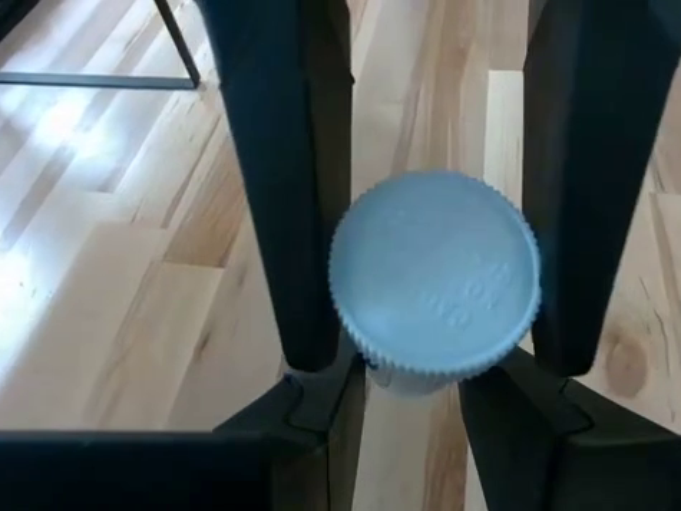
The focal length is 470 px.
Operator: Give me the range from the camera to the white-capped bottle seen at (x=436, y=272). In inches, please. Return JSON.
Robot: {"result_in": 2.5}
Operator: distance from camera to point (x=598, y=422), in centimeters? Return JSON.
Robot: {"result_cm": 5.9}
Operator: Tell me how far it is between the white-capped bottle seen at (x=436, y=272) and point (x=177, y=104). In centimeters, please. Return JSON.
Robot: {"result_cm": 32.3}
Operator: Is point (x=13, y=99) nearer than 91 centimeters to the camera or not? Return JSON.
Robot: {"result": true}
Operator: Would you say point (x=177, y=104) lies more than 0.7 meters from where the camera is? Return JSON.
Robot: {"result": false}
